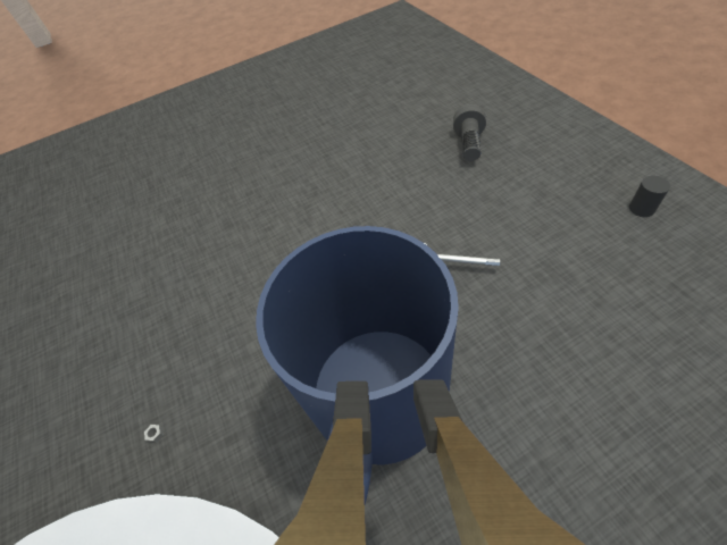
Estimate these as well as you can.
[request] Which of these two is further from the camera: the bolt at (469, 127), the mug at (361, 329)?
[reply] bolt
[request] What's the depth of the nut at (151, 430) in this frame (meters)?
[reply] 0.27
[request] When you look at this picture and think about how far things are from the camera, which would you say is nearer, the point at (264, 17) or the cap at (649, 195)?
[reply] cap at (649, 195)
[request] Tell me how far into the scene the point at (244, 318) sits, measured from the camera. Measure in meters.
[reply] 0.32
